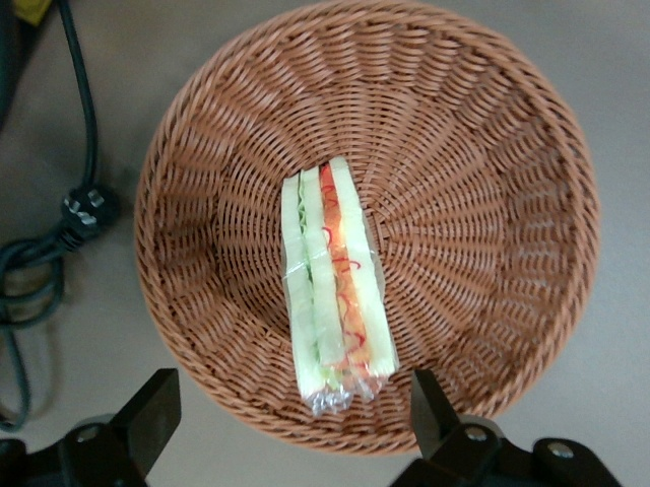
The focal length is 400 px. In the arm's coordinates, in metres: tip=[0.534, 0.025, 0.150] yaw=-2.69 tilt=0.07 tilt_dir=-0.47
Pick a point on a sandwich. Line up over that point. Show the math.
Sandwich: pixel (333, 288)
Where the gripper would land: (305, 348)
Error right in the picture ≈ 0.014 m
Error up in the picture ≈ 0.025 m
Picture right, in the arm's axes = (cos(yaw), sin(yaw)) = (cos(-2.69), sin(-2.69)) = (-0.900, -0.436)
Picture up, in the arm's axes = (-sin(yaw), cos(yaw)) = (0.436, -0.900)
Move = error right × picture right + error up × picture up = 0.014 × (-0.900, -0.436) + 0.025 × (0.436, -0.900) = (-0.002, -0.029) m
Goal = tip + move = (0.534, 0.025) + (-0.002, -0.029) = (0.532, -0.004) m
Distance to move = √((-0.002)² + (-0.029)²) = 0.029 m
Lined up to begin with (within 0.02 m)? 0.029 ≥ 0.02, so no
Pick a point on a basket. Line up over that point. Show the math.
Basket: pixel (488, 153)
Where the gripper would land: (305, 348)
Error right in the picture ≈ 0.123 m
Error up in the picture ≈ 0.104 m
Picture right, in the arm's axes = (cos(yaw), sin(yaw)) = (cos(-2.69), sin(-2.69)) = (-0.900, -0.436)
Picture up, in the arm's axes = (-sin(yaw), cos(yaw)) = (0.436, -0.900)
Move = error right × picture right + error up × picture up = 0.123 × (-0.900, -0.436) + 0.104 × (0.436, -0.900) = (-0.065, -0.147) m
Goal = tip + move = (0.534, 0.025) + (-0.065, -0.147) = (0.469, -0.122) m
Distance to move = √((-0.065)² + (-0.147)²) = 0.161 m
Lined up to begin with (within 0.02 m)? 0.161 ≥ 0.02, so no
